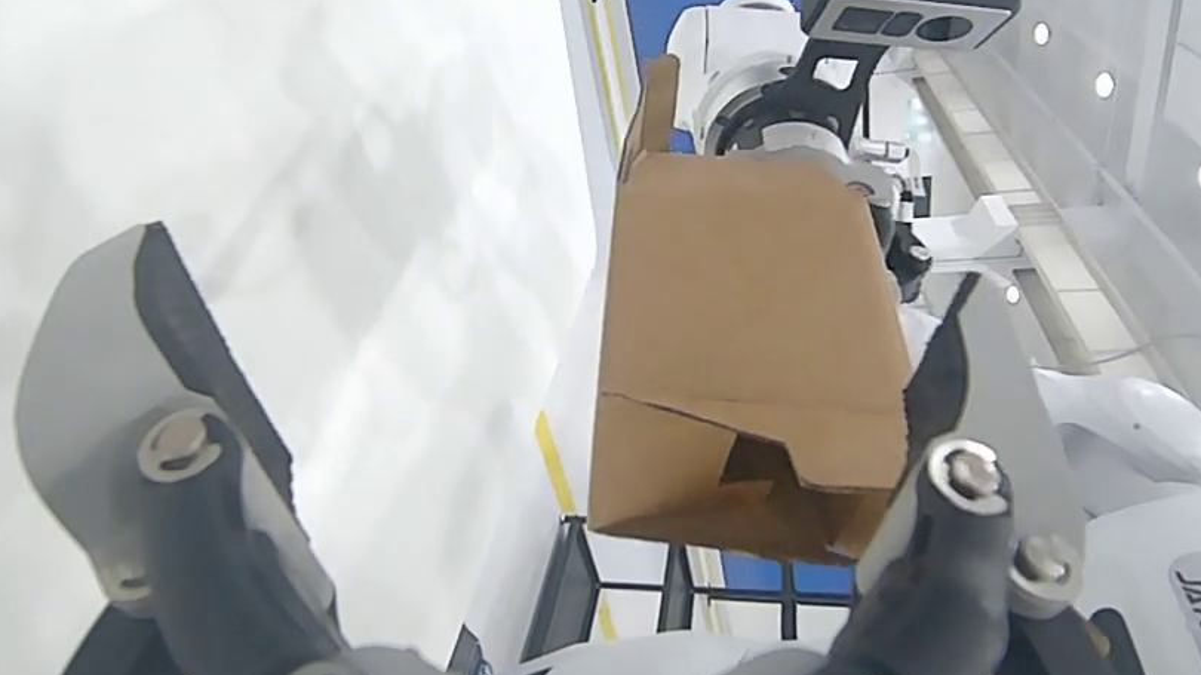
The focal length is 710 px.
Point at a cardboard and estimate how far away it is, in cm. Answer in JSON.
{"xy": [749, 410], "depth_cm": 16.4}
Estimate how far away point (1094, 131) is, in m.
5.223
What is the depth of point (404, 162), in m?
0.420
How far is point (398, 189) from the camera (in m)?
0.412
